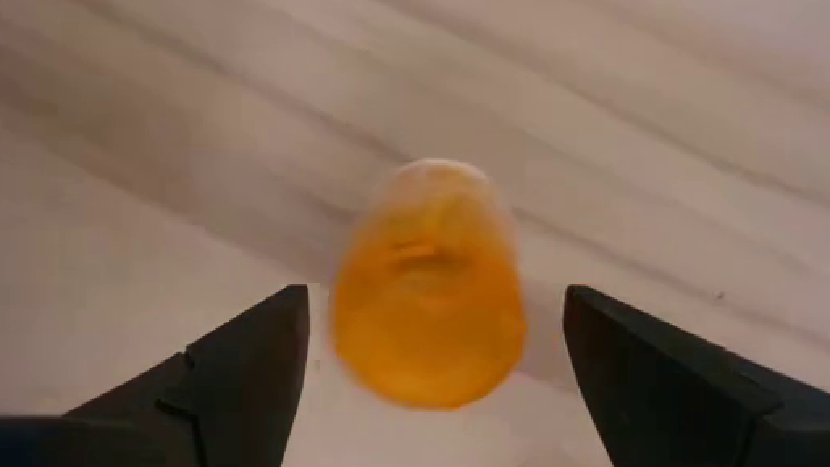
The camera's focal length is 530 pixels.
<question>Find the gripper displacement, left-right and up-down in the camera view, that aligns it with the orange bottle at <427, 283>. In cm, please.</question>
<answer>left 0.4 centimetres; up 1.0 centimetres</answer>
